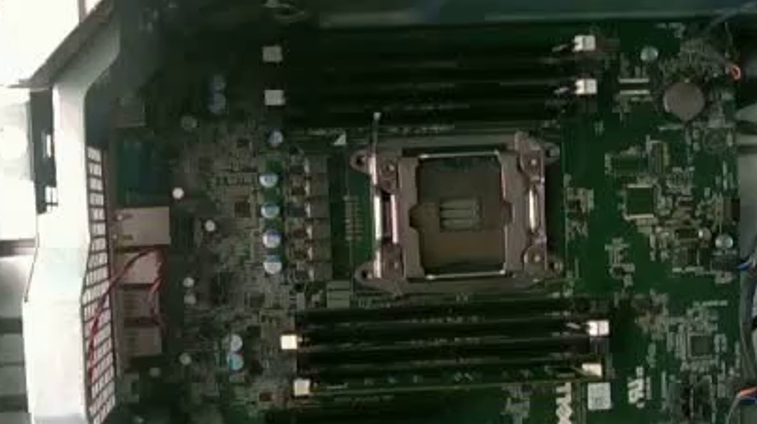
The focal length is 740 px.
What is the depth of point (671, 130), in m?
0.364
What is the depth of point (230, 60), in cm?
35.3
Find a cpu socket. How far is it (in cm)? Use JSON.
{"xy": [459, 203], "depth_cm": 35.9}
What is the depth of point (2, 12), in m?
0.209
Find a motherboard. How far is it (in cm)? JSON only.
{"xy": [429, 280], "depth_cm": 35.8}
